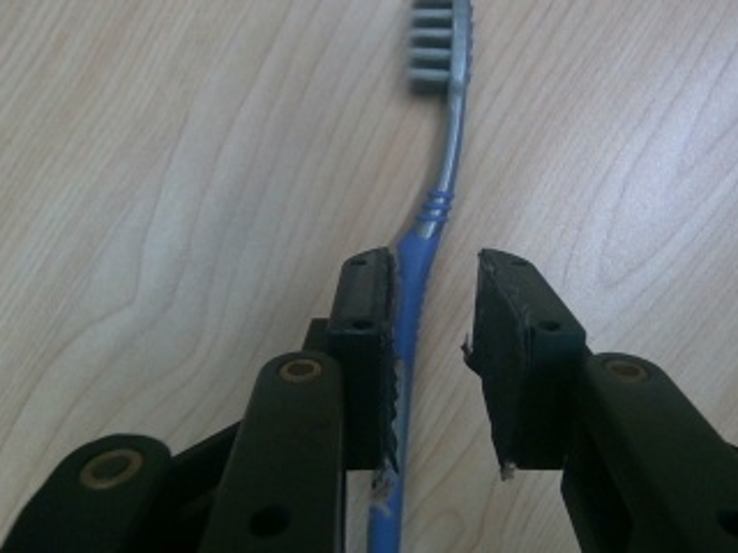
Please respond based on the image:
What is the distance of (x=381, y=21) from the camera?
14.4 cm

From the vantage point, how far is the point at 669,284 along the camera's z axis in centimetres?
14.1

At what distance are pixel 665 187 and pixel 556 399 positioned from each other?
0.10m

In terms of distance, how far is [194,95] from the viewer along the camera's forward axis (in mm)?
149

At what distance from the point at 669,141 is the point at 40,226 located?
0.620 feet

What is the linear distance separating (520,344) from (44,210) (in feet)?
0.49

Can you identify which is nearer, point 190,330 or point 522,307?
point 522,307

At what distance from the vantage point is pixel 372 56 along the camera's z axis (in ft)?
0.47

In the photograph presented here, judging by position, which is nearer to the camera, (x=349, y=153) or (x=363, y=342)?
(x=363, y=342)

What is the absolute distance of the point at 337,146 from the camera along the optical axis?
147 mm

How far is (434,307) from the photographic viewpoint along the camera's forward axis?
147 mm

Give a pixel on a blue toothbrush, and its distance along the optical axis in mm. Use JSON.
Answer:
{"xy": [432, 208], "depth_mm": 137}

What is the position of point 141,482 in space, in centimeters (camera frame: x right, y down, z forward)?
(-2.5, 2.3, 5.7)

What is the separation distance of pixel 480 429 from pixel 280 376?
0.09 m

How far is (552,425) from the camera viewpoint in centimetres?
7.8

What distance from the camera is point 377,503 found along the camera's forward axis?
0.14m

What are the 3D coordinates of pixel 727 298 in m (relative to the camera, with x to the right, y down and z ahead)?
(0.104, 0.006, 0.140)

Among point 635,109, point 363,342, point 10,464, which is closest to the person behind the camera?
point 363,342
